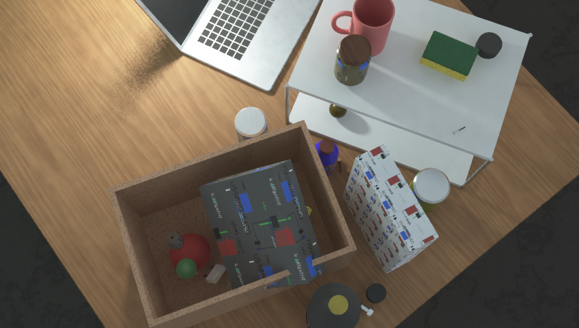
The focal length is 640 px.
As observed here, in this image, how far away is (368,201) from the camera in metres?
1.172

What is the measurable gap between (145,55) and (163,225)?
0.405m

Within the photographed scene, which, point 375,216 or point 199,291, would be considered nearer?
point 375,216

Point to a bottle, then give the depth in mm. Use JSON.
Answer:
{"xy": [328, 154], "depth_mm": 1282}

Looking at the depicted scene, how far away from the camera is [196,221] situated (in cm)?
135.6

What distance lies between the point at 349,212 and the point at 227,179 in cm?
33.9

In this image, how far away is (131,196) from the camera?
120.8cm

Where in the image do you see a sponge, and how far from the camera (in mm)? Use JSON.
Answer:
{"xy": [449, 56], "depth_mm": 1212}

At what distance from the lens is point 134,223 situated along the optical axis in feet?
4.097

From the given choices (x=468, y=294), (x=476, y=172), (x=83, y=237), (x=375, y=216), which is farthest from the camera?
(x=468, y=294)

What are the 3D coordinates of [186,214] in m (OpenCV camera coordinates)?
(-0.220, 0.108, 1.360)

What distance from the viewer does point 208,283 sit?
1.318 m

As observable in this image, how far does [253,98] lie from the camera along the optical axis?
4.734 ft

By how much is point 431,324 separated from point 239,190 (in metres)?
1.283

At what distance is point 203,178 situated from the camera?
1.267 meters

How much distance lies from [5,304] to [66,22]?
1.150 meters

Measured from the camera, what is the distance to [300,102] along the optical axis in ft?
4.685

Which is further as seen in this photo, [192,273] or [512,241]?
[512,241]

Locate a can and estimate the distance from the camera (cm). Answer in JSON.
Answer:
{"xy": [430, 188], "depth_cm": 126.8}

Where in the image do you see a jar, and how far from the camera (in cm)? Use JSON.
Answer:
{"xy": [352, 59], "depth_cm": 113.6}

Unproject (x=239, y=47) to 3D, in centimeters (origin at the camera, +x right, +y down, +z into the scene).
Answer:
(-11.5, -26.8, 146.7)
